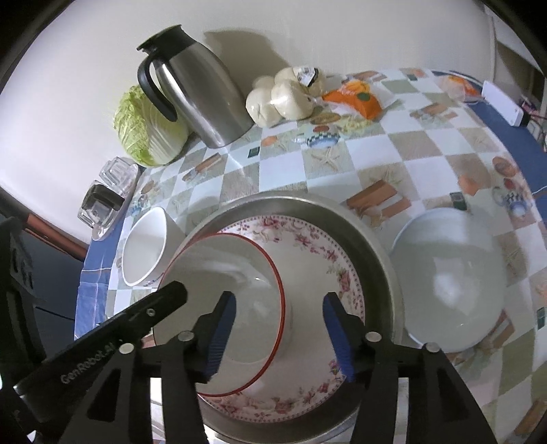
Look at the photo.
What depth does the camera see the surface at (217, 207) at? 30.4 cm.
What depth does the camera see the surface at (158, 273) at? 22.9 cm.
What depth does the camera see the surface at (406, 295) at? 14.7 cm.
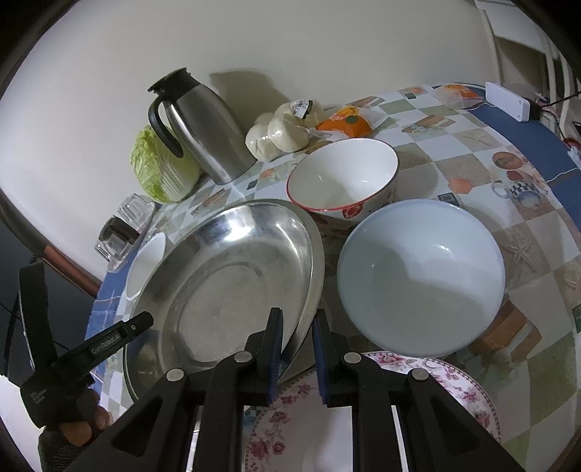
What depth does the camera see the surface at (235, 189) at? 40.1 cm.
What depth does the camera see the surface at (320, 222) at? 19.4 cm.
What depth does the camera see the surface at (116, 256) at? 51.6 cm.
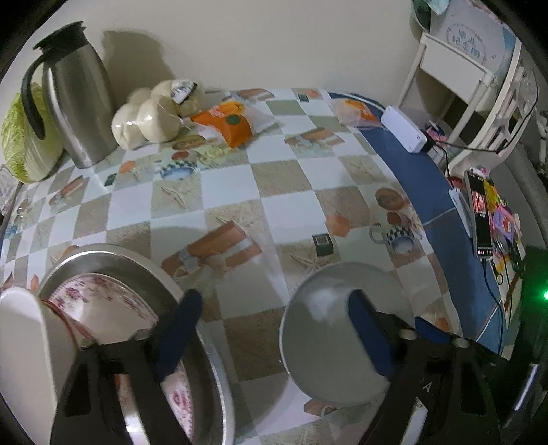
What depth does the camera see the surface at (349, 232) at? 23.2 cm.
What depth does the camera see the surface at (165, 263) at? 19.6 cm.
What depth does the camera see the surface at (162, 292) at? 12.8 cm.
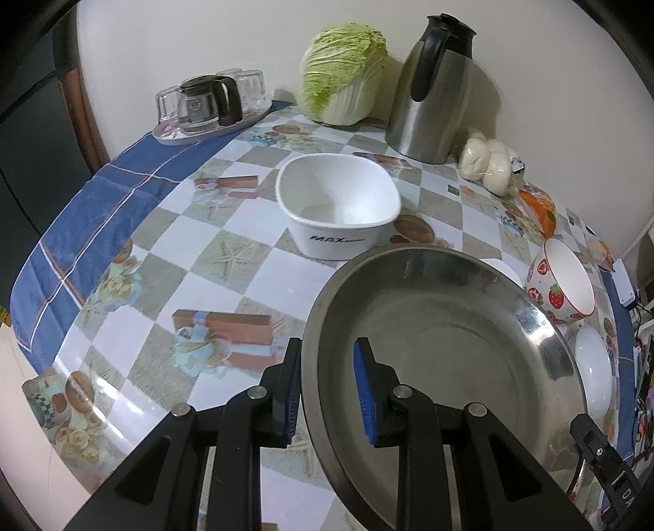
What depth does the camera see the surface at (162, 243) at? 23.7 cm.
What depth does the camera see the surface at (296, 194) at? 25.0 cm.
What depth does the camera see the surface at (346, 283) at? 14.3 cm.
